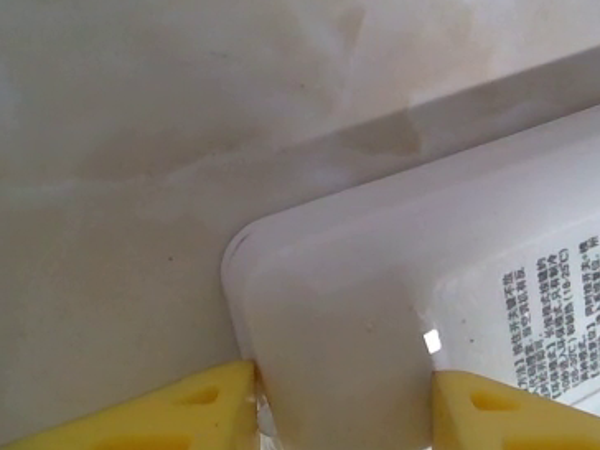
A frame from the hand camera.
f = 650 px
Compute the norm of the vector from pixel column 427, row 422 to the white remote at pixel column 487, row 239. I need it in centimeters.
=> Around 2.7cm.
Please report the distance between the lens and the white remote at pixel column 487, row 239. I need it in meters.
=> Depth: 0.091m.
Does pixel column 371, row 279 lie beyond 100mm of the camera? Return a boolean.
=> False
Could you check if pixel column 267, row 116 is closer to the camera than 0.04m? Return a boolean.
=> False
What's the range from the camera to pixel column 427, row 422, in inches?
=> Depth: 3.7in.
